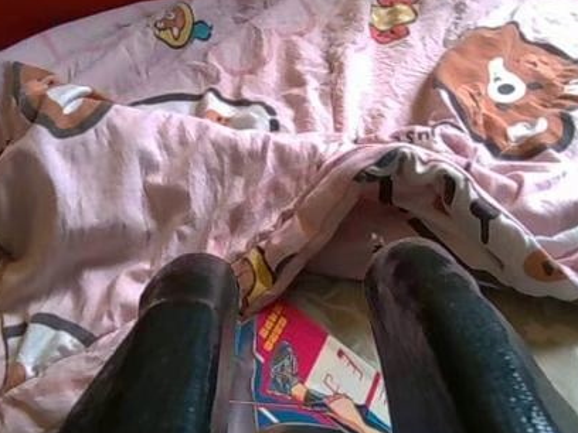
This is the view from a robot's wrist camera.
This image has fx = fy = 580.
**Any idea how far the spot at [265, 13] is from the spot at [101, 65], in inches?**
Around 8.6 inches, point to point.

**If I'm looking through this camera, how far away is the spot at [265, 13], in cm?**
Around 72.7 centimeters.

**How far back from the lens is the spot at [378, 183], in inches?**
It's roughly 15.6 inches from the lens.

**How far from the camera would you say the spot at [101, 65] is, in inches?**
It's roughly 24.9 inches from the lens.

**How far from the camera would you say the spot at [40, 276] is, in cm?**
It's roughly 41.9 centimeters from the lens.

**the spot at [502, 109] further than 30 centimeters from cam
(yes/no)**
Yes.

